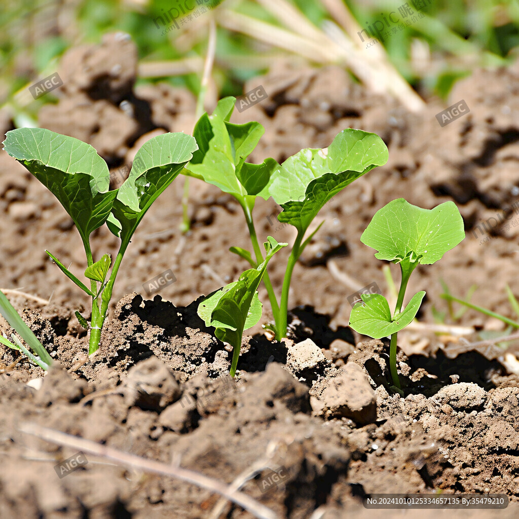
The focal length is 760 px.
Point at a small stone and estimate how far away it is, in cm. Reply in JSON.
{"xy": [347, 396], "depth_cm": 26.0}
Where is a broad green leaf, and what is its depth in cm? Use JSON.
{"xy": [322, 175], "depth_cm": 27.5}
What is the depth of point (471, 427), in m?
0.277
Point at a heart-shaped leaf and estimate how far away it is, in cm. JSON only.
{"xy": [66, 173], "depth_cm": 25.4}
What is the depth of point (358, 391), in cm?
26.1
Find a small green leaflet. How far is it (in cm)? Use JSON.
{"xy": [237, 301], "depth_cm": 26.2}
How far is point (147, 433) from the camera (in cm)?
23.9
